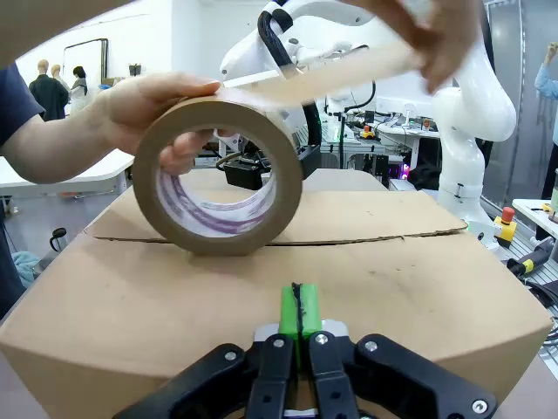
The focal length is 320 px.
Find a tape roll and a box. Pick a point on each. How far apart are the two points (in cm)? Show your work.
Tape roll: pixel (204, 227), depth ≈ 22.9 cm
Box: pixel (126, 309), depth ≈ 14.8 cm
Gap across the image ≈ 4.7 cm
Depth gap = 22.9 - 14.8 = 8.1 cm
Total distance = √(gap across the image² + depth gap²) = √(4.7² + 8.1²) = 9.4 cm
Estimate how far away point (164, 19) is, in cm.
324.2
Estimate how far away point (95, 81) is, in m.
4.939
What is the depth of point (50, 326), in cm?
12.7
